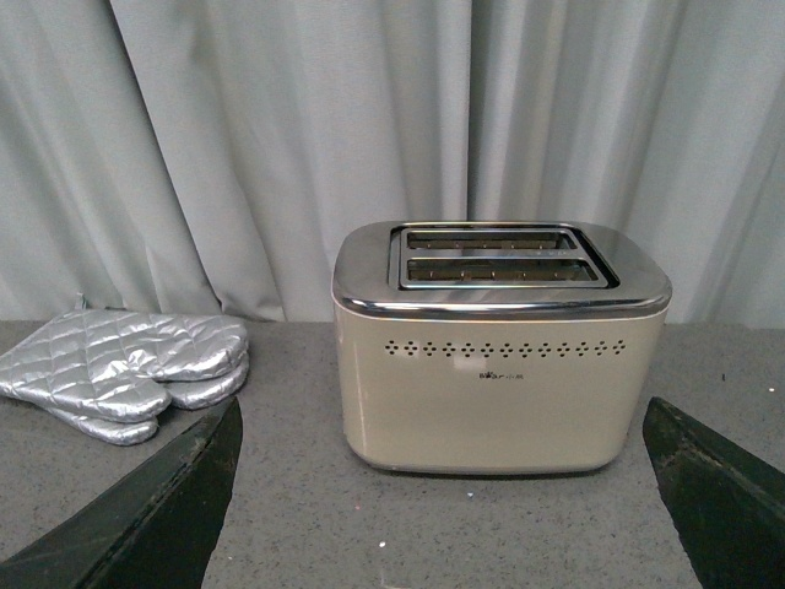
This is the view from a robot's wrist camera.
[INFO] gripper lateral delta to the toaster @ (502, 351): 2.6 in to the right
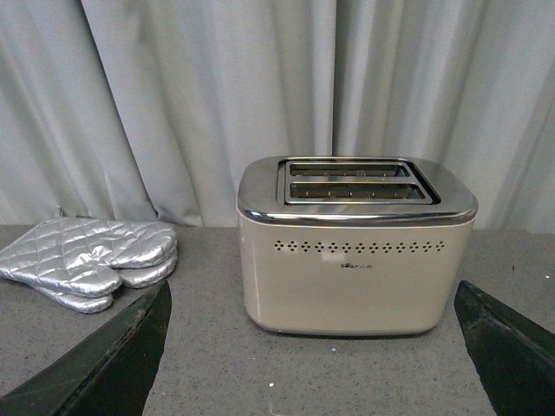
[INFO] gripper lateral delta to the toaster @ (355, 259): 2.7 in to the right
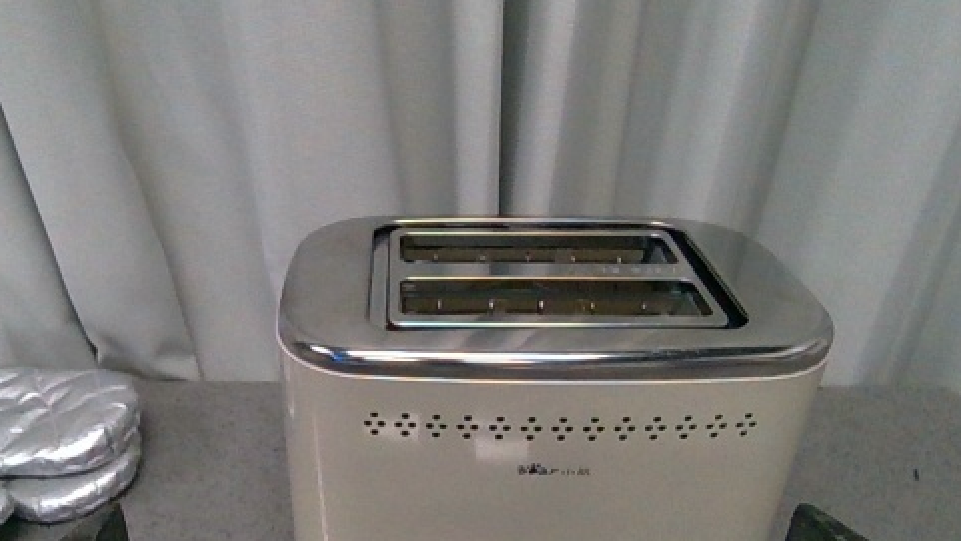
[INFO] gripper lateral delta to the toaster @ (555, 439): 2.7 in to the right
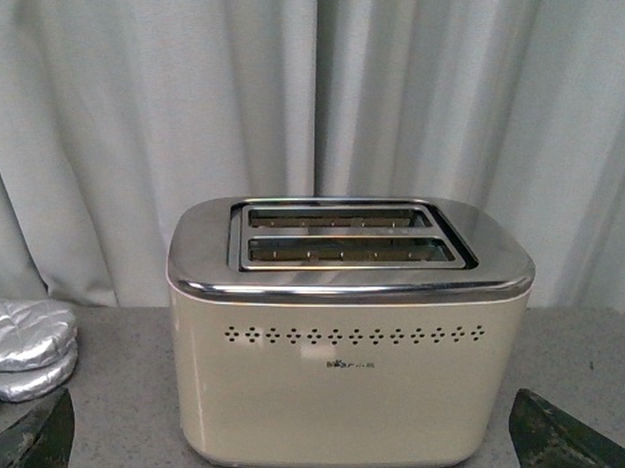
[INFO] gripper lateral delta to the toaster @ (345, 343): 2.4 in to the right
